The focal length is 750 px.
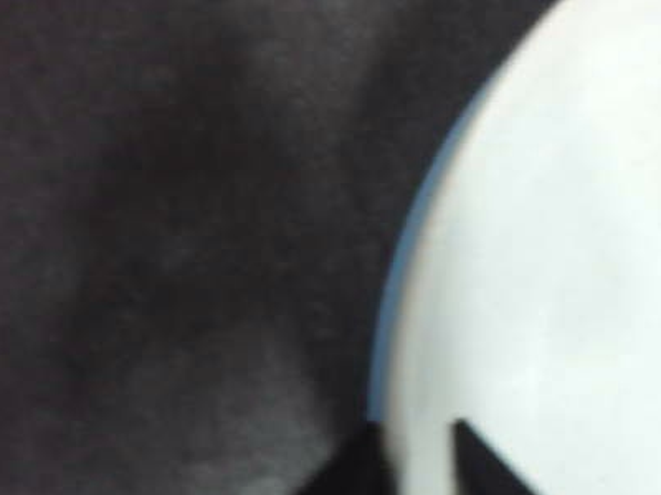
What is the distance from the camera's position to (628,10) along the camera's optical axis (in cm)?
14.8

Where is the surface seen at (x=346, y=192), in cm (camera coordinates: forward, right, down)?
(16.2, 0.3, -1.2)

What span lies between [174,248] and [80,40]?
0.043 m

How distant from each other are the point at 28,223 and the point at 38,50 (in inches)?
1.28

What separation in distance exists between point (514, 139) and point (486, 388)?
0.052m

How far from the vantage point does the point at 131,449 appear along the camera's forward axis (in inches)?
5.80

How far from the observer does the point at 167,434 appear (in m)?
0.149

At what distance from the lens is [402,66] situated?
0.546 feet

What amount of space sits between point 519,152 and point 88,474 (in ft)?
0.340

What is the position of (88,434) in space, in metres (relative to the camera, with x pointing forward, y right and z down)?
(0.146, -0.045, 0.035)

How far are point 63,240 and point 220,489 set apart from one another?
57mm

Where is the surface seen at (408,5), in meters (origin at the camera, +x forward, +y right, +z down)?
(0.168, 0.018, -0.054)

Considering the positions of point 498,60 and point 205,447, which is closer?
point 205,447

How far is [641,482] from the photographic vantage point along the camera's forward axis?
16.9 centimetres

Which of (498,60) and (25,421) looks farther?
(498,60)

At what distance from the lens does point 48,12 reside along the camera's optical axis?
0.490ft

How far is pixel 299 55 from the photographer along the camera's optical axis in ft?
0.528

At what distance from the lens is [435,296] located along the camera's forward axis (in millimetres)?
146

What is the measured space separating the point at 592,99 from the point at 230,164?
0.255 ft

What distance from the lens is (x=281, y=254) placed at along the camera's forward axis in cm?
15.7
